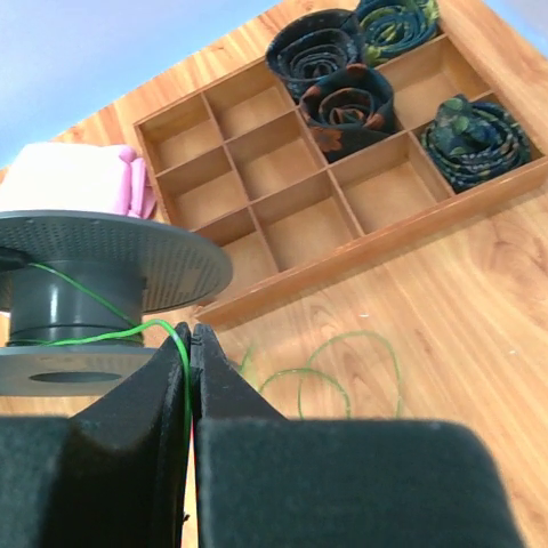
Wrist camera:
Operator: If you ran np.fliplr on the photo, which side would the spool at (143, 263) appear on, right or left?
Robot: right
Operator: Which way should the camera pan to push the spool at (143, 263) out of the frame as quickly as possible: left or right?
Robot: right
